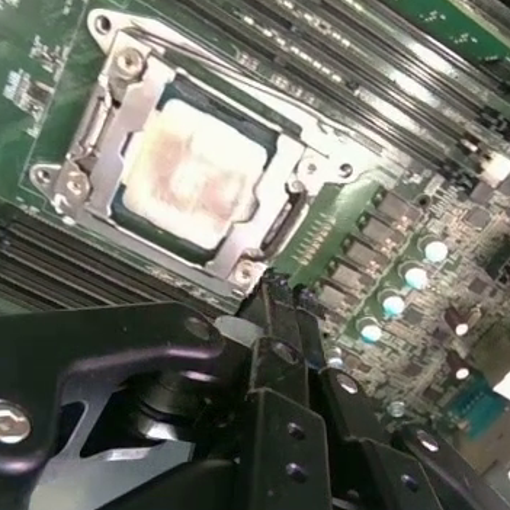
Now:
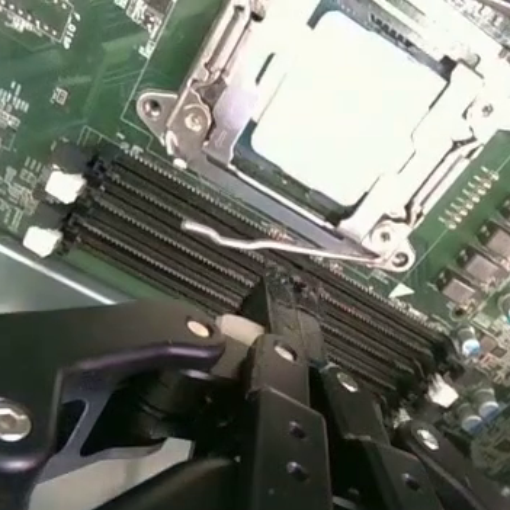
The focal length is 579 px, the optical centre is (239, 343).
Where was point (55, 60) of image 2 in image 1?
out of view
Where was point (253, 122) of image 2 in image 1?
[123, 185]
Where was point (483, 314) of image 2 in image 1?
[345, 336]
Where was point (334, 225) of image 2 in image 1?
[202, 266]
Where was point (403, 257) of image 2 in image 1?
hidden
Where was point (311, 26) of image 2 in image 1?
[159, 110]
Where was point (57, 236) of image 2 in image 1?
out of view
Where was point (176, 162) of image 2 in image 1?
[66, 218]
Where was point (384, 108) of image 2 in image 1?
[227, 170]
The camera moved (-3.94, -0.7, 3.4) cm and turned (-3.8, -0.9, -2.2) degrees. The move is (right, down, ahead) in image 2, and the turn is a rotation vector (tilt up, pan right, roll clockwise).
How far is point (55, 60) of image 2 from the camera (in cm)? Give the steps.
In image 1: out of view, so can't triangulate
Depth ≈ 16.4 cm
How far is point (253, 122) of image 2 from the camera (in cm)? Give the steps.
In image 1: (123, 185)
Lens distortion: small
Without the rotation = (123, 185) rotated by (3.8, 0.9, 2.2) degrees = (137, 139)
Disparity in x = 137 − 253 = -116 px
Pixels from centre = 137 − 239 = -102 px
Depth = (focal length × move right − pixels from centre × move ahead) ÷ disparity = (579 × (-3.94) − (-102) × 3.4) ÷ (-116) = (-2281.26 − (-346.8)) ÷ (-116) = -1934.46 ÷ (-116) = 16.7 cm
